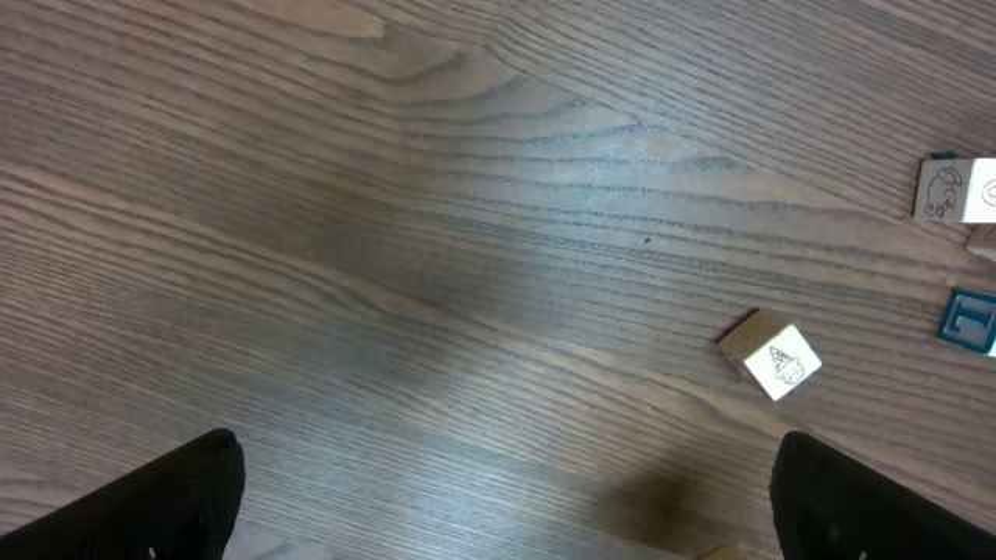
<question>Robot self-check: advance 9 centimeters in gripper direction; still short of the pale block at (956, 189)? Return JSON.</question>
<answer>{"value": true}</answer>
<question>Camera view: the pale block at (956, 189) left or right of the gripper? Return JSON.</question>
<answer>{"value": "right"}</answer>
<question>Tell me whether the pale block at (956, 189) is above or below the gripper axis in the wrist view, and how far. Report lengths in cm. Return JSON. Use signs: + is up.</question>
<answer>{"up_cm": 0.5}</answer>
